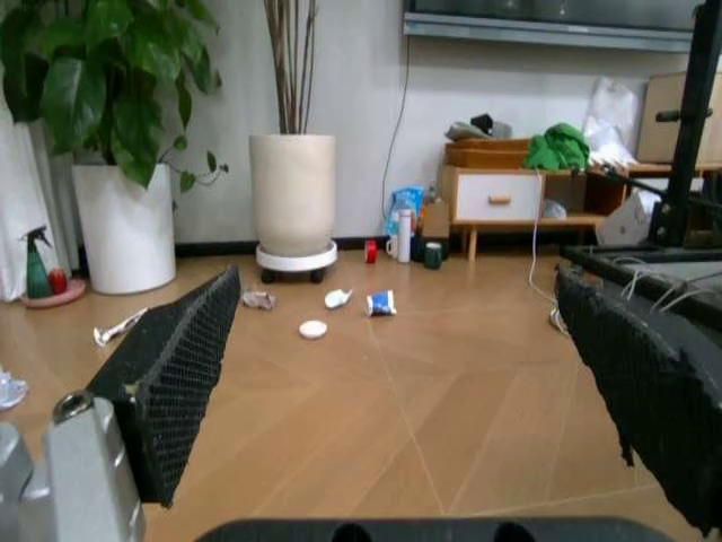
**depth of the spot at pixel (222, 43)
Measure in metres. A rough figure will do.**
Approx. 1.85 m

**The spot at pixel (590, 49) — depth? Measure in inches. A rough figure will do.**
Approx. 85 in

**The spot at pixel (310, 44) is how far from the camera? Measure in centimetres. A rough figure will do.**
Approx. 189 cm

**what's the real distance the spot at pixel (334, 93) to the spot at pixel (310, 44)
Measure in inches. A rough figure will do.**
Approx. 9 in

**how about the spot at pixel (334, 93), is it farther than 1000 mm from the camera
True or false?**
True

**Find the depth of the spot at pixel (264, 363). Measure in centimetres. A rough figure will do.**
Approx. 108 cm

